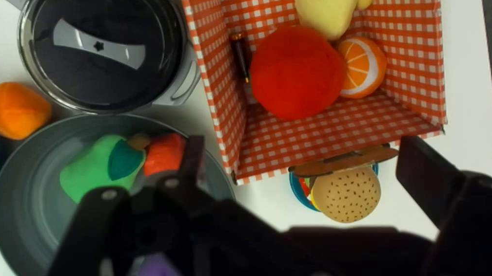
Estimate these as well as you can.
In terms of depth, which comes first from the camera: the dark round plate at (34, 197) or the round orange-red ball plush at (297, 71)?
round orange-red ball plush

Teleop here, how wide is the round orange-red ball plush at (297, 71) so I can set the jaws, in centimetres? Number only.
7.9

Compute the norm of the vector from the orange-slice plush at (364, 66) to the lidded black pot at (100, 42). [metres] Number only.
0.218

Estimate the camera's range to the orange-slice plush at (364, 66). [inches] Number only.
12.4

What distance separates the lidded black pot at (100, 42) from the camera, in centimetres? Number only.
25.3

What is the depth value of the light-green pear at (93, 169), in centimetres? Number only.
32.0

